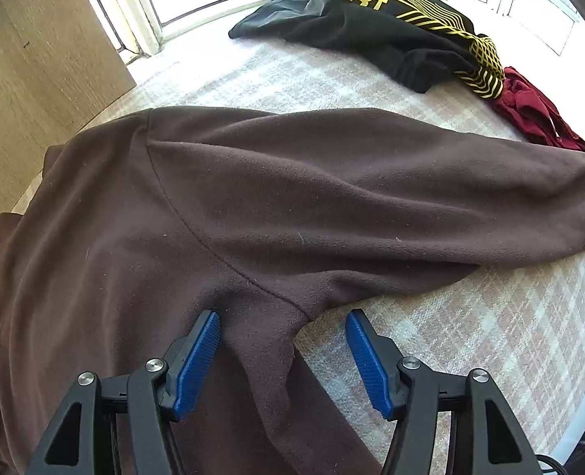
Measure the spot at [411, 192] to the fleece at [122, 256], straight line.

Between the spot at [411, 192] and the fleece at [122, 256], the distance is 6.3 inches.

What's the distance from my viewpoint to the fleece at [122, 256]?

The fleece at [122, 256] appears at a camera distance of 4.7 inches.

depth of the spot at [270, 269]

The spot at [270, 269] sits 4.5 inches from the camera.

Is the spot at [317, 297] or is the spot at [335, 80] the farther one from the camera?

In terms of distance to the camera, between the spot at [317, 297] and the spot at [335, 80] the larger belongs to the spot at [335, 80].

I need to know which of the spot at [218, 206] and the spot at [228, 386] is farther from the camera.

In terms of distance to the camera, between the spot at [218, 206] and the spot at [228, 386] the larger belongs to the spot at [218, 206].

